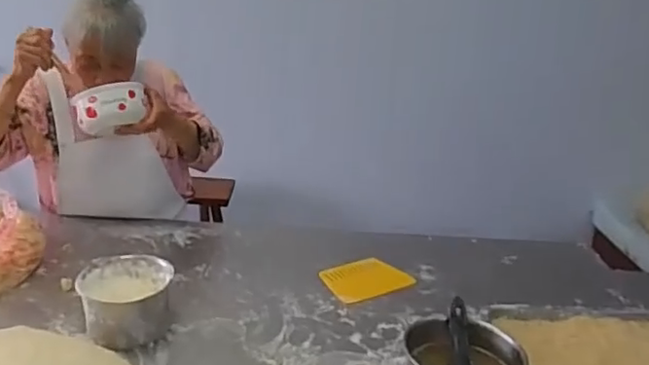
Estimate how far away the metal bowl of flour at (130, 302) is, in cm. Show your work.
Edges: (74, 281), (172, 281)
Actual size ~ 16.3 cm
Apparent size = 172 - 74 = 98 px
Focal length ~ 600 px
Depth = focal length * actual size / apparent size = 600 * 16.3 / 98 = 99.8 cm
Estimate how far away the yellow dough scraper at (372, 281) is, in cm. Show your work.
Edges: (318, 274), (415, 283)
Actual size ~ 18.8 cm
Apparent size = sqrt((415 - 318)**2 + (283 - 274)**2) = 97 px
Depth = focal length * actual size / apparent size = 600 * 18.8 / 97 = 116.3 cm
